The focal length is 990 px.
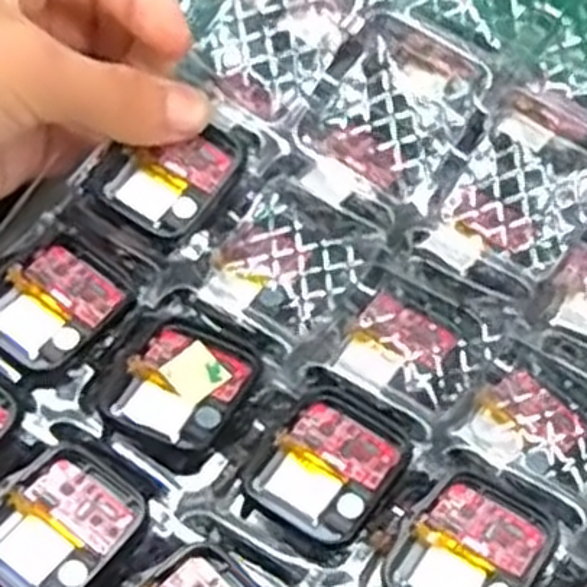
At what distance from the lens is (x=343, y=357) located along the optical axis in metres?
0.305

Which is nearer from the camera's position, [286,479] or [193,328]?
[286,479]

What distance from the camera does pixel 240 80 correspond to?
34.0 cm

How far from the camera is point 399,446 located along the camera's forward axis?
28.0cm

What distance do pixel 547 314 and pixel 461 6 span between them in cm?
10.7

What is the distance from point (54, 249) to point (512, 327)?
14.2 centimetres

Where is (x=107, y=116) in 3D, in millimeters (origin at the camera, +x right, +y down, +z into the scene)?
(-55, -52, 316)

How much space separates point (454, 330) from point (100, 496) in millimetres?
117

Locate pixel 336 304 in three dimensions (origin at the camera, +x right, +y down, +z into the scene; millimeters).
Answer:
(14, 4, 314)

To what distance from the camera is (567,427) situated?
28.2 cm

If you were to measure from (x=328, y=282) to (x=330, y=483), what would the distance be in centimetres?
7.0

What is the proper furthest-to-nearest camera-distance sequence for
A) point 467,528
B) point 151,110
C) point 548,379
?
1. point 151,110
2. point 548,379
3. point 467,528

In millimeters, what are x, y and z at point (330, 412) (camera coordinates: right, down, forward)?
(11, 35, 286)

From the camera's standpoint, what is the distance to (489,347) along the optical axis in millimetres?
300

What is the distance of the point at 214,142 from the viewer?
0.335 metres

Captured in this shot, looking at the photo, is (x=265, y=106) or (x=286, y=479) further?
(x=265, y=106)

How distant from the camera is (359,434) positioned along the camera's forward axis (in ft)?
0.926

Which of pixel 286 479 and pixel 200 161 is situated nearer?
pixel 286 479

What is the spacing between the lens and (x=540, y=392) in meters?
0.290

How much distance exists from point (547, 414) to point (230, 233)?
11.5 cm

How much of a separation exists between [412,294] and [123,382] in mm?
93

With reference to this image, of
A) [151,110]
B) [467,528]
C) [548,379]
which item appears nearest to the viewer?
[467,528]

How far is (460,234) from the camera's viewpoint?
12.63 inches
